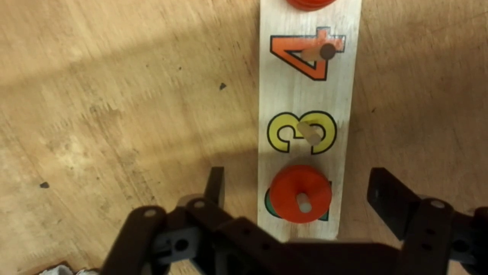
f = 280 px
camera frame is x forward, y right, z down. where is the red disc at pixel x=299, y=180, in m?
(0.166, 0.032, 0.024)

